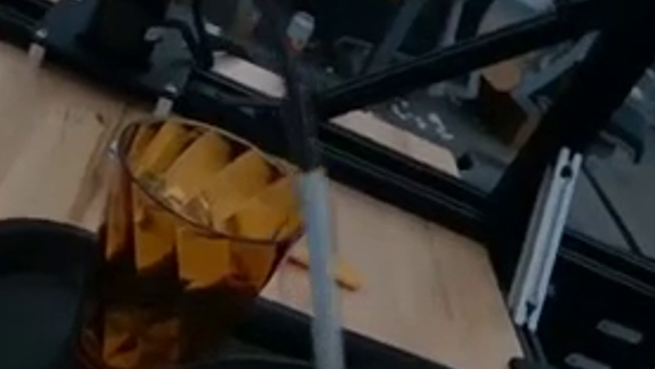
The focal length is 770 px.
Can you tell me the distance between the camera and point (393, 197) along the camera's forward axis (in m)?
0.67

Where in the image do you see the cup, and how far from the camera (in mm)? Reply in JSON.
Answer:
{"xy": [190, 242], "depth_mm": 295}

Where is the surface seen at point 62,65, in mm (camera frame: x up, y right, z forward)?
(94, -209, 595)

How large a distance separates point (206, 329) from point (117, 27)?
35.1cm

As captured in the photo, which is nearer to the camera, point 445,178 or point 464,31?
point 445,178

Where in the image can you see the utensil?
(318,311)

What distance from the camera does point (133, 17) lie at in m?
0.60

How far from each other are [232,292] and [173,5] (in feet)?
1.27

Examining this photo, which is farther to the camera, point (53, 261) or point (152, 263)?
point (53, 261)

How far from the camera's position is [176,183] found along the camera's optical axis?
0.36 m

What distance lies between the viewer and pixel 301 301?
0.49 m

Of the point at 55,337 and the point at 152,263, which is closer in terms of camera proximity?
the point at 152,263

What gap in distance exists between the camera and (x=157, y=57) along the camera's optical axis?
0.64 meters

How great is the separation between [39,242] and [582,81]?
428mm

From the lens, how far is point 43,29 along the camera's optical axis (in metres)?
0.59

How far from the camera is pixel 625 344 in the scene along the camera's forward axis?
28.26 inches

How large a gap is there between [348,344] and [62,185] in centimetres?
20.4

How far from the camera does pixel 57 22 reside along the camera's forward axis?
603 mm

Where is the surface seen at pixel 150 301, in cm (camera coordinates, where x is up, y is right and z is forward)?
(-4.9, -7.5, 31.4)
